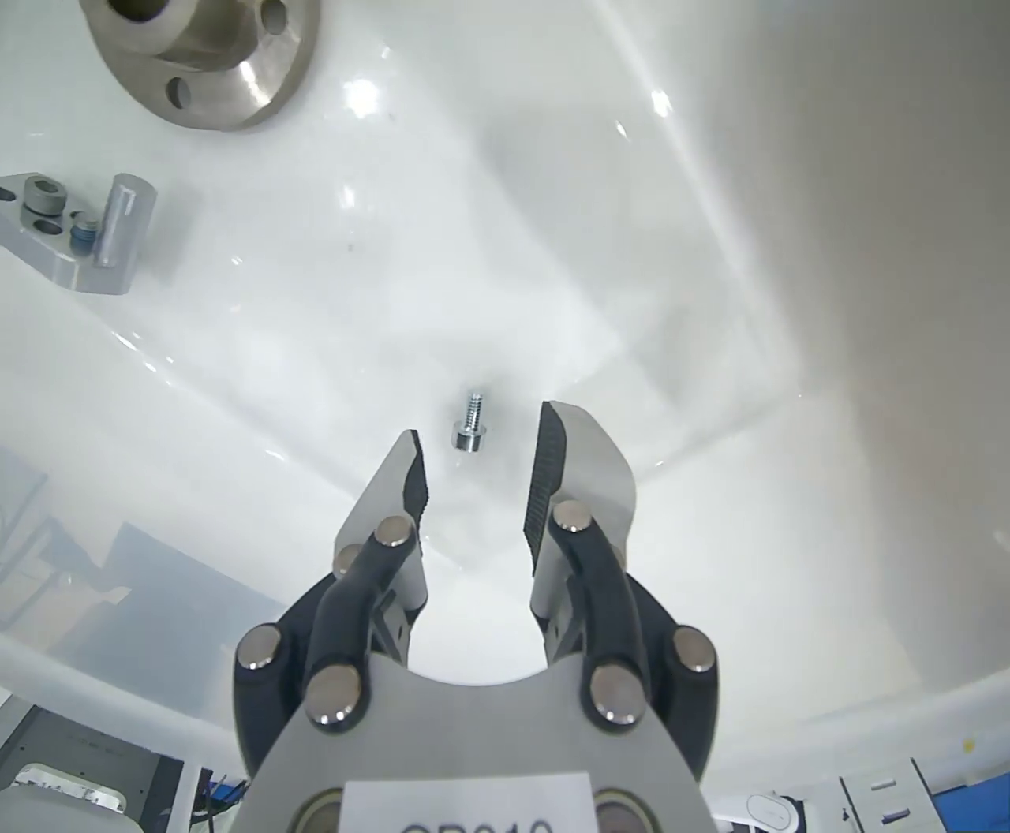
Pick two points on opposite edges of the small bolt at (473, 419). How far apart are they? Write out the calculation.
Actual size ~ 2.4 cm
Endpoints: (462, 450), (482, 396)
Size in the image = sqrt((482 - 462)**2 + (450 - 396)**2) = 58 px
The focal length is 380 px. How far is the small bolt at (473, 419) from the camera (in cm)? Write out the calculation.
Depth = focal length * actual size / size in the image = 380 * 2.4 / 58 = 15.7 cm
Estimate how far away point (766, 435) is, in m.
0.153
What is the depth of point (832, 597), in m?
0.222
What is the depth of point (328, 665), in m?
0.061
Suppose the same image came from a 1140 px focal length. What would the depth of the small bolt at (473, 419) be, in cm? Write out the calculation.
Depth = focal length * actual size / size in the image = 1140 * 2.4 / 58 = 47.2 cm
